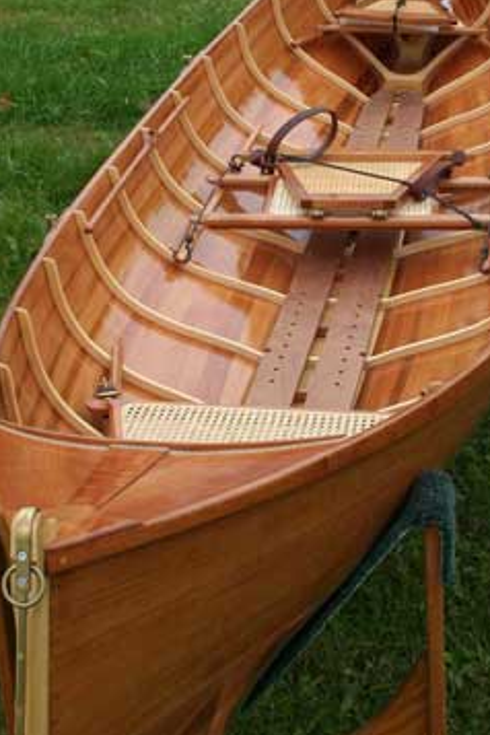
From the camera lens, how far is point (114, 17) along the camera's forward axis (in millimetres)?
8496

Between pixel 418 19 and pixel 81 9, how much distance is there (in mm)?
3435

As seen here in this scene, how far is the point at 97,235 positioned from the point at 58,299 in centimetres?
49

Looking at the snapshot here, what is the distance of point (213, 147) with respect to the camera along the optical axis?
16.4 feet

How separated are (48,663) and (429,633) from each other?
101 centimetres

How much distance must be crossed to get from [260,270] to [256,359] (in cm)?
61

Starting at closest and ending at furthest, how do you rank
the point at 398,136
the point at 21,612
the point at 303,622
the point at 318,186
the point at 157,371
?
the point at 21,612 < the point at 303,622 < the point at 157,371 < the point at 318,186 < the point at 398,136

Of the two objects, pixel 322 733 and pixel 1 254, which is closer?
pixel 322 733

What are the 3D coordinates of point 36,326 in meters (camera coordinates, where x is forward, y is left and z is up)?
(3.29, 0.54, 0.11)

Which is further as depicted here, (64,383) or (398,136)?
(398,136)

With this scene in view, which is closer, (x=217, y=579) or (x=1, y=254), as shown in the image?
(x=217, y=579)

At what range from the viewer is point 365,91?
604 cm

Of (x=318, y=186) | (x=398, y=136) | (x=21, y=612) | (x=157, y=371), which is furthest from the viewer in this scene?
(x=398, y=136)

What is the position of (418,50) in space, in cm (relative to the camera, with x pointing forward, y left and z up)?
(615, -86, 156)

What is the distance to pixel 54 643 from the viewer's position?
86.0 inches

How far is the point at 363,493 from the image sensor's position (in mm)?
2686

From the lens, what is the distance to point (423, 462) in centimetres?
286

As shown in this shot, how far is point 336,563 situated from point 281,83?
3.41m

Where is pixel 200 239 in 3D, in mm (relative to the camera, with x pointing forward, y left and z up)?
(4418, 155, 446)

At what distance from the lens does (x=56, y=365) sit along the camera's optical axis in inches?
133

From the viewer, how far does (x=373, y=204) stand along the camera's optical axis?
428 centimetres

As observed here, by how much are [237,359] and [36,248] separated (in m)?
1.98

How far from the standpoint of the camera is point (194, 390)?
12.2 feet
